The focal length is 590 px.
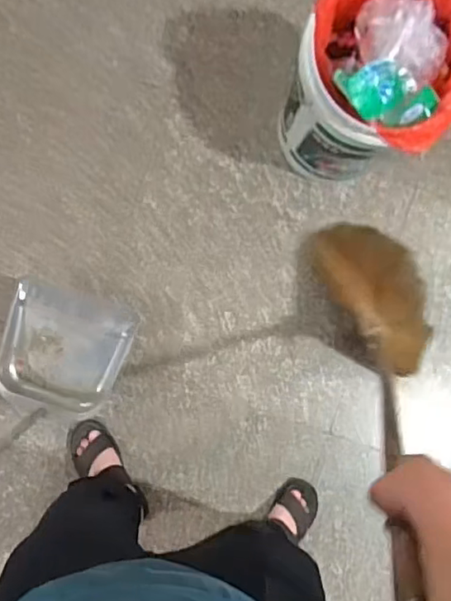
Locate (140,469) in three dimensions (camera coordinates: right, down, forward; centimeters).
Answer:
(-19.7, 39.3, 131.1)

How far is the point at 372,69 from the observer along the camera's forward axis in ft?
3.693

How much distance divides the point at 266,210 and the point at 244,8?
1.454 feet

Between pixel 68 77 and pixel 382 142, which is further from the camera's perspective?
pixel 68 77

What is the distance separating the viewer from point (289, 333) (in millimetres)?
1405

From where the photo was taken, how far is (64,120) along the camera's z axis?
1.424 metres

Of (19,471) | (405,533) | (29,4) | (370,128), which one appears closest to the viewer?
(405,533)

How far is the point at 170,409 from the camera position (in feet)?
4.416

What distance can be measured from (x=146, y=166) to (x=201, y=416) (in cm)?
58.3

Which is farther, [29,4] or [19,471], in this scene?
[29,4]

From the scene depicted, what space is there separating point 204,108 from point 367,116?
447mm

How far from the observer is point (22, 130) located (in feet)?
4.581

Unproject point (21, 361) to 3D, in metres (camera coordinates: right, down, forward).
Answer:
(-0.432, 0.130, 1.215)

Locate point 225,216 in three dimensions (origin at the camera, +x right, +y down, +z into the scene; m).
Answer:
(-0.003, -0.179, 1.422)

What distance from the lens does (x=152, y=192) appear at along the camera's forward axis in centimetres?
141.3

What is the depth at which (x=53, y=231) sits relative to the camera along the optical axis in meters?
1.361

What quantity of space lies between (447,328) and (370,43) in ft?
2.116

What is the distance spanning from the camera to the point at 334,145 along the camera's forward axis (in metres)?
1.218

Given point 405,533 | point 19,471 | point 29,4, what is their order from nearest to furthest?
point 405,533
point 19,471
point 29,4

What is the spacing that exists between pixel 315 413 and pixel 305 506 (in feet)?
0.724

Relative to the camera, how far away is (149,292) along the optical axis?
1375 millimetres

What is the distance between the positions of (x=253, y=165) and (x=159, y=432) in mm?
651

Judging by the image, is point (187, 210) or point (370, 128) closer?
point (370, 128)
